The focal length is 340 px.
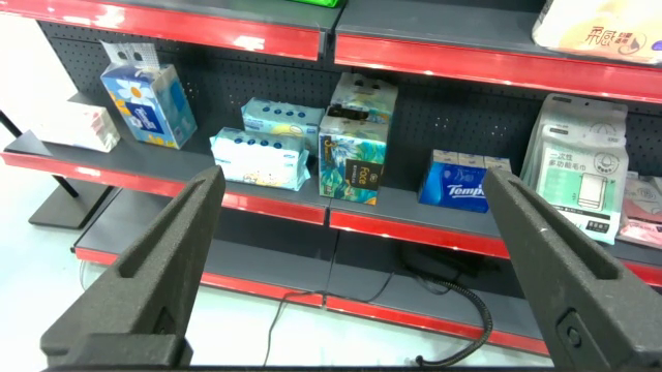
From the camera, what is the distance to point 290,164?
71.9 centimetres

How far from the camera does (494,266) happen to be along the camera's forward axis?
104.0 cm

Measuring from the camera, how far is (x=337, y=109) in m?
0.67

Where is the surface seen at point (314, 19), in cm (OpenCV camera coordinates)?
(-2.3, -24.9, 48.2)

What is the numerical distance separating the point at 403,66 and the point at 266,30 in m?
0.20

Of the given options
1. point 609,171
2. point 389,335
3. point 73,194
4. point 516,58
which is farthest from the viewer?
point 73,194

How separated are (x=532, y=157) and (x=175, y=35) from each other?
74.9 cm

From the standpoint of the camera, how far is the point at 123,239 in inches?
41.15

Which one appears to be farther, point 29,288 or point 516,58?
point 29,288

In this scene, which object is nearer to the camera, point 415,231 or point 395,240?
point 415,231

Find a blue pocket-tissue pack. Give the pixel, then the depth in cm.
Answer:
(467, 181), 69.4 cm

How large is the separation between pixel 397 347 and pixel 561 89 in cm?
79.1

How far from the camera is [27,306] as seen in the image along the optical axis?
102.8cm

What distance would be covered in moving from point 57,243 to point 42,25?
71.3 cm

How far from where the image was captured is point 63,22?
52.1 cm

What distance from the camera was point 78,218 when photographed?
3.933 feet

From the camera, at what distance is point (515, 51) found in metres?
0.44

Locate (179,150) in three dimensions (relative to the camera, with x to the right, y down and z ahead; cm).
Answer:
(-37.6, -10.7, 84.1)
